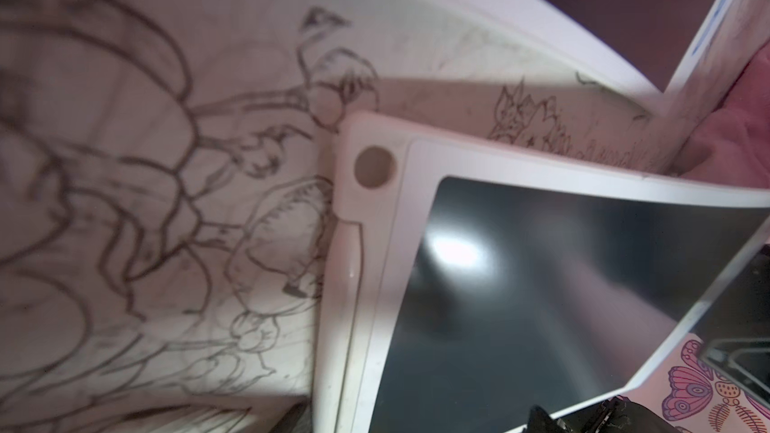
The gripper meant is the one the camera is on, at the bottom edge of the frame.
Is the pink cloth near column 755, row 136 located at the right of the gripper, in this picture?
yes
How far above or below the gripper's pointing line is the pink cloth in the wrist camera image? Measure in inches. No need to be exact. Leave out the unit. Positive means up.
2
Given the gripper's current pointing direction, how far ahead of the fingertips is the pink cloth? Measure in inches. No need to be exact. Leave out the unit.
7
